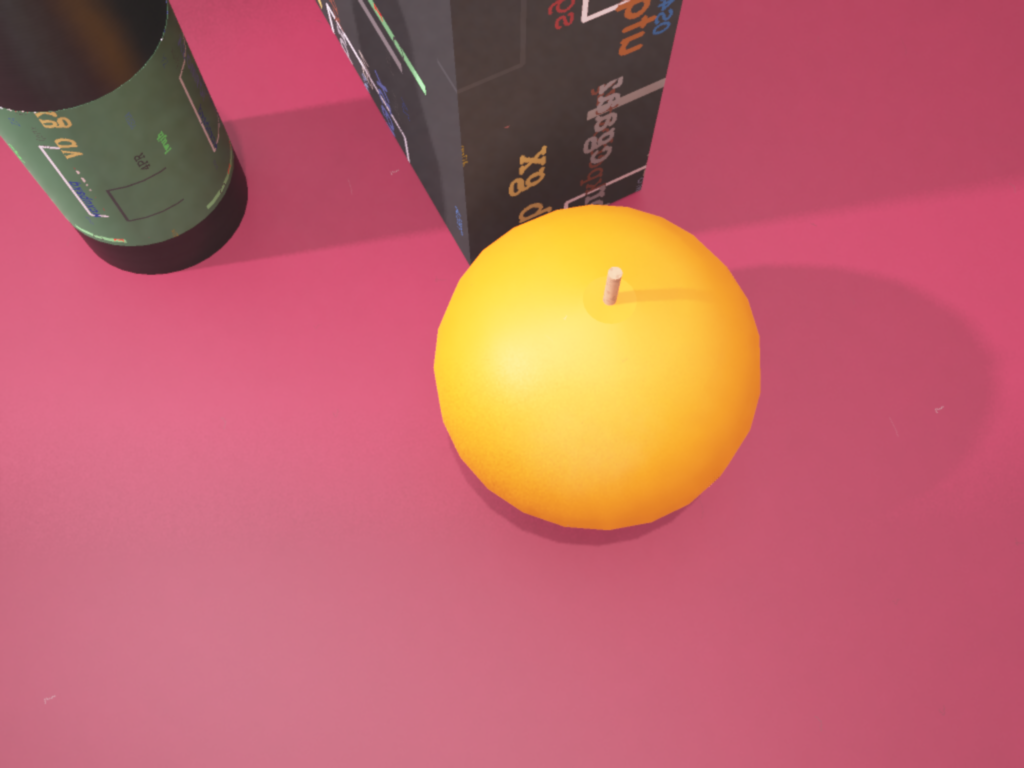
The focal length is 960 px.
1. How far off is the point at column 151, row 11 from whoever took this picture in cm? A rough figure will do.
The estimated depth of the point at column 151, row 11 from the camera is 19 centimeters.
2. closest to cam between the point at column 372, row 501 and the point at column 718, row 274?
Between the point at column 718, row 274 and the point at column 372, row 501, the nearer to the camera turns out to be the point at column 718, row 274.
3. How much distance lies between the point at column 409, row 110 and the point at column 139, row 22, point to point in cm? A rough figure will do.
The direct distance between the point at column 409, row 110 and the point at column 139, row 22 works out to 7 centimeters.
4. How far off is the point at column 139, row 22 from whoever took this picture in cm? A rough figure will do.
The point at column 139, row 22 lies at roughly 19 centimeters from the camera.
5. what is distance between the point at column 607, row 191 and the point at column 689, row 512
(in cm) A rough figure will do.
The 3D distance between the point at column 607, row 191 and the point at column 689, row 512 comes to 9 centimeters.
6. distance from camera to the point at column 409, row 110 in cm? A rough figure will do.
The camera is separated from the point at column 409, row 110 by 24 centimeters.
